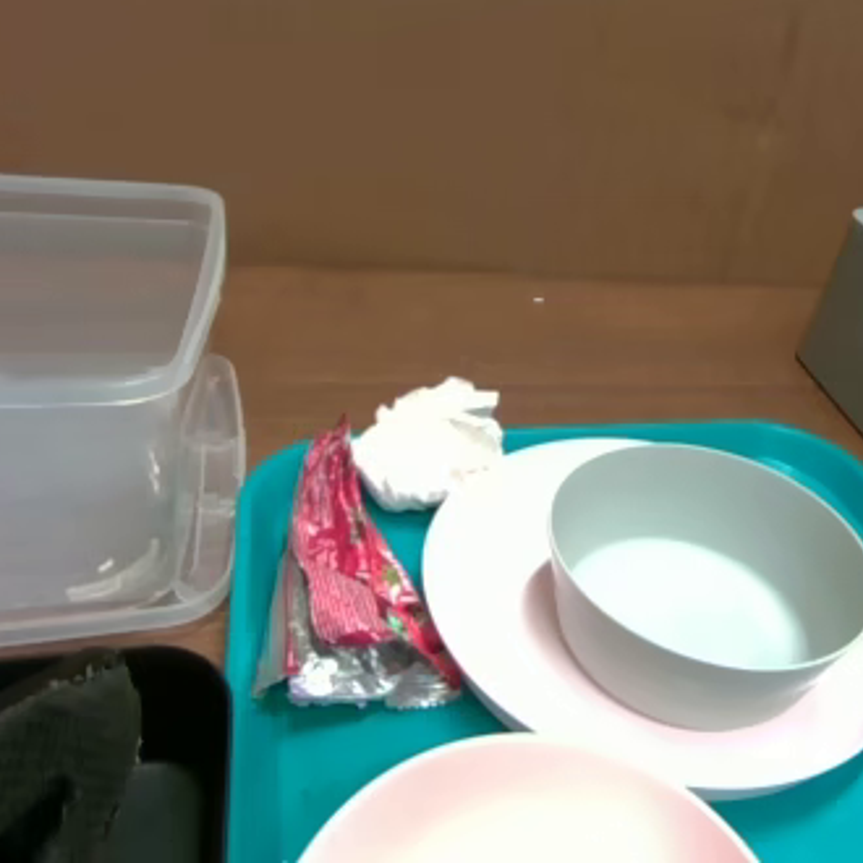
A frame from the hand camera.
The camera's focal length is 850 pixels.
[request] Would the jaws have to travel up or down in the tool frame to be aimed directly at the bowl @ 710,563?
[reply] It's down in the gripper's frame.
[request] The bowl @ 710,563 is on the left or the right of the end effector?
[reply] Right, I think.
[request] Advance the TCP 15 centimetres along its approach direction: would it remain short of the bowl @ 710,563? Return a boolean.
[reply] True
